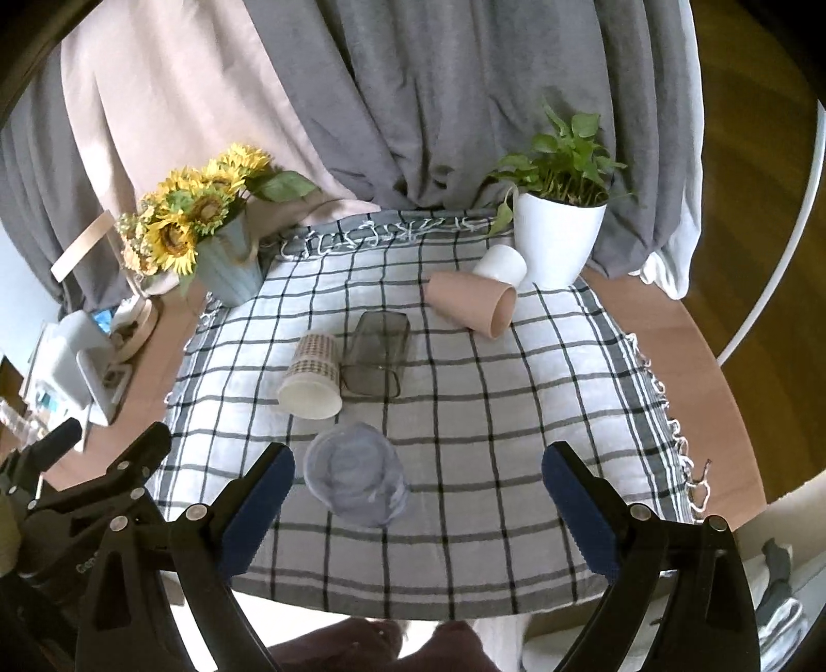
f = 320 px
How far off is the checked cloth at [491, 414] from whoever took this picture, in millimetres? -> Approx. 347 mm
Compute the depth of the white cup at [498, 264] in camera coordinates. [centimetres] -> Approx. 42.2 cm
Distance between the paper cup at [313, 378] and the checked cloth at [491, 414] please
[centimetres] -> Approx. 19.8 cm
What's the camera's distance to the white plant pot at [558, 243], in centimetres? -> Approx. 39.3 cm
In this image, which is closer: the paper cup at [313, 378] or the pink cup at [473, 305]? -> The paper cup
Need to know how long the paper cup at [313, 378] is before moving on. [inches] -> Approx. 4.1 in
